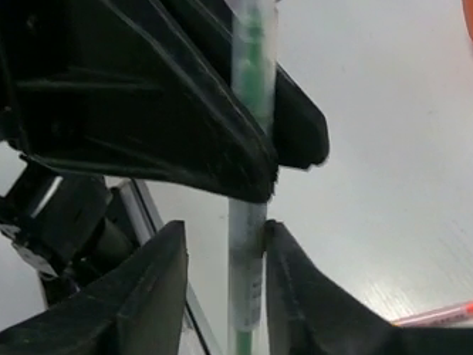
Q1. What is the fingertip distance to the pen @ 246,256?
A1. approximately 8 mm

